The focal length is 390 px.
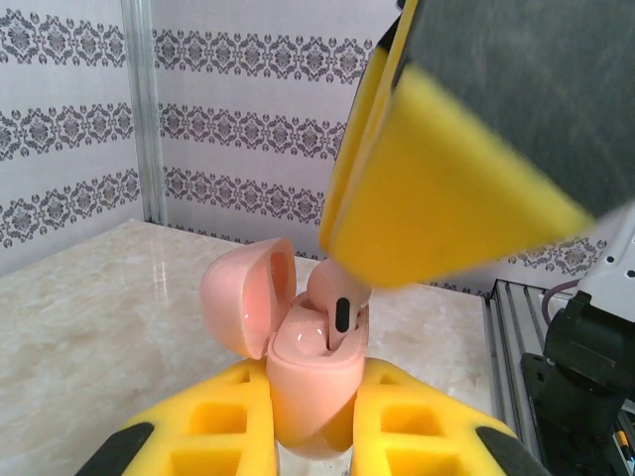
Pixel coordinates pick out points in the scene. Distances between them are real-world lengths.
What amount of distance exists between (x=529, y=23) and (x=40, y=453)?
0.45 metres

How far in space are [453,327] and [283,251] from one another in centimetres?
51.4

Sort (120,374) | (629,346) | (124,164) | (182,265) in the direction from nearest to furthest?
(629,346) < (120,374) < (182,265) < (124,164)

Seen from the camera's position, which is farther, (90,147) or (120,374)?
(90,147)

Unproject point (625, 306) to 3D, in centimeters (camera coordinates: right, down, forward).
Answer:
(26.1, 5.4, 32.0)

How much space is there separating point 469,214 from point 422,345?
0.49 metres

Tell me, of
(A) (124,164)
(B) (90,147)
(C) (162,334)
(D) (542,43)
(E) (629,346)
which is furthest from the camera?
(A) (124,164)

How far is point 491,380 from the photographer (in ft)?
1.52

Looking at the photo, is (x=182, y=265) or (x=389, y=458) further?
(x=182, y=265)

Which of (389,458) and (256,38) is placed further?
(256,38)

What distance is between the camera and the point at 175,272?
64.3cm

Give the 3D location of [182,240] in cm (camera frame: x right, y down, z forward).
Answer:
(-24.9, -0.1, 75.6)

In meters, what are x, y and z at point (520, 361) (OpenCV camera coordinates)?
(0.268, 0.154, 0.496)

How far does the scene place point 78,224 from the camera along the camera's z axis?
0.72 meters

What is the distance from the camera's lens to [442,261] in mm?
67

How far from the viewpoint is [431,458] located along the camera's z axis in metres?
0.06

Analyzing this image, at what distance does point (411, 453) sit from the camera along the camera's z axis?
0.209 ft

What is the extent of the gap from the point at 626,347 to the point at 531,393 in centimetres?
14.3

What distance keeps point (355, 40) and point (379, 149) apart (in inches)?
25.71

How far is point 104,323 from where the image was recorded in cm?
50.6

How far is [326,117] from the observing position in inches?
27.32

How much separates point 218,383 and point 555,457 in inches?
16.09

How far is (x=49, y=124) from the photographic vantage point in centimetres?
63.3
